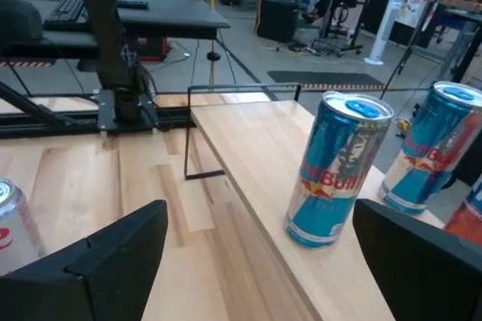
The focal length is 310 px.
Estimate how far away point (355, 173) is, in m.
0.233
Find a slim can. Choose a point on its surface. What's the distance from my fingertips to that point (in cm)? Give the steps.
Where the fingertips would meet: pixel (264, 210), depth ≈ 10.9 cm
Slim can: pixel (457, 109), depth ≈ 26.7 cm
Forward = object depth - fingertip depth = 26.7 - 10.9 = 15.8 cm
Right of the fingertips ≈ 18.5 cm
Down from the fingertips ≈ -6.1 cm
Straight-line distance = √(forward² + right² + down²) = √(15.8² + 18.5² + (-6.1)²) = 25.1 cm
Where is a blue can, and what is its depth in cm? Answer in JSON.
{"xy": [352, 123], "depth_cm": 21.2}
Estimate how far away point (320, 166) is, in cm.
23.7
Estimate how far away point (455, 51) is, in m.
3.288
